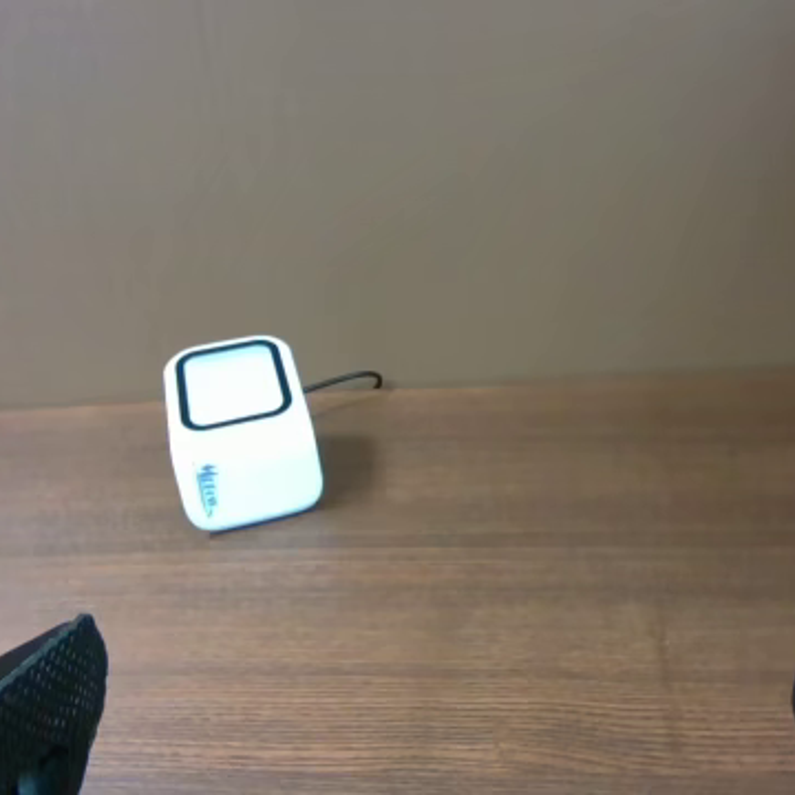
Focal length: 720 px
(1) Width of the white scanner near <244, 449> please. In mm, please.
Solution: 88mm, roughly.
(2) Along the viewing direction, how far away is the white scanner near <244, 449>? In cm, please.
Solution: Maybe 44.8cm.
